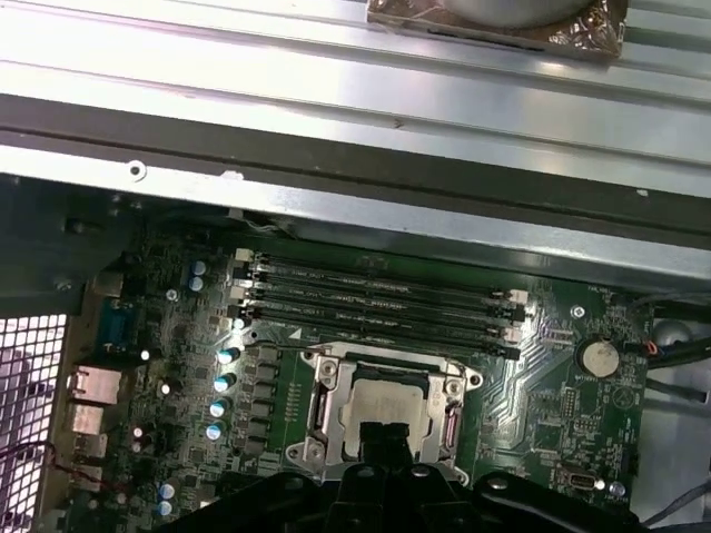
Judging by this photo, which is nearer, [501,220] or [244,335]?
[501,220]

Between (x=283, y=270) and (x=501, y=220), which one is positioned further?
(x=283, y=270)

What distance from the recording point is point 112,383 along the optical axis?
0.720 feet

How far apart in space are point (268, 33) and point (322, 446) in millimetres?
254

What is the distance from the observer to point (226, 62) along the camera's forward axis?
0.28 m

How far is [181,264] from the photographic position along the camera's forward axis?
251 millimetres

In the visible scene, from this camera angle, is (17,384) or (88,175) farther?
(17,384)

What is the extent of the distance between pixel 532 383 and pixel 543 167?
13.4cm

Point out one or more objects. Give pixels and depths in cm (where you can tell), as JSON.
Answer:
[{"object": "cpu cover", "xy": [324, 407], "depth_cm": 24.2}, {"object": "thin wire lever", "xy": [280, 346]}]

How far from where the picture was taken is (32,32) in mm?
284

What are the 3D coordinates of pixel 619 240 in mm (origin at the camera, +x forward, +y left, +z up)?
(101, -61, 6)

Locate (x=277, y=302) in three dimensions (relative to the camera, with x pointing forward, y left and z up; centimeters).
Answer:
(24.7, 4.4, -2.0)

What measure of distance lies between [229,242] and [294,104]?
0.10m

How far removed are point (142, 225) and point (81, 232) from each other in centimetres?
8.4

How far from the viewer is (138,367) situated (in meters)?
0.24

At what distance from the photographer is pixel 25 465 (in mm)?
198

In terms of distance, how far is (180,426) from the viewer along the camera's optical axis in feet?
0.81

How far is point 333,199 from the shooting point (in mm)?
102
